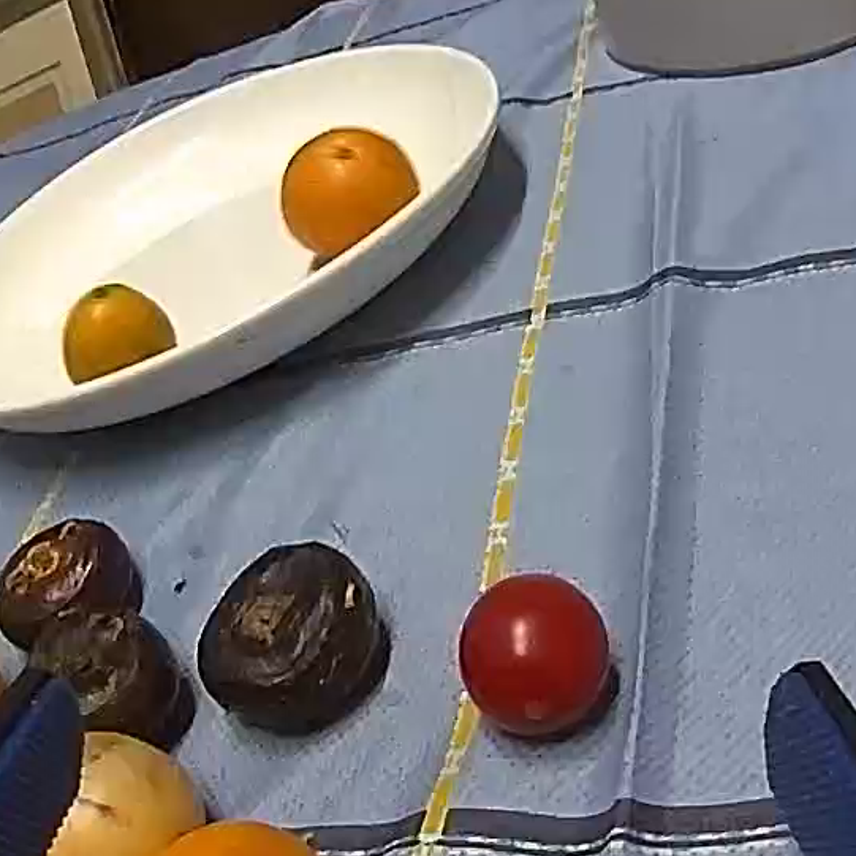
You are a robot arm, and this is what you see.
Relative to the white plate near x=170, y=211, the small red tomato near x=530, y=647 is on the right in the image.
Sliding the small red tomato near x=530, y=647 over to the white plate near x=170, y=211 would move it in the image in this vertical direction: up.
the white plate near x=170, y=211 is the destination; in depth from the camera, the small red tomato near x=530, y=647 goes farther
